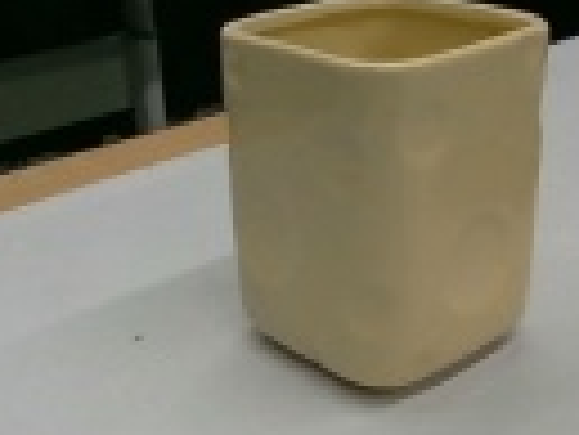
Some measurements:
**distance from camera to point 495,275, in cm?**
31.5 centimetres

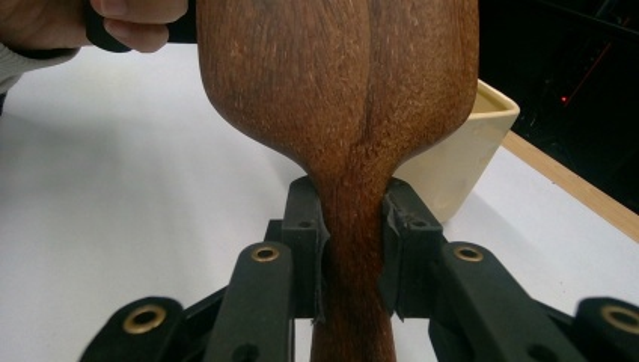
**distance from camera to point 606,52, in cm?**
150.8 centimetres

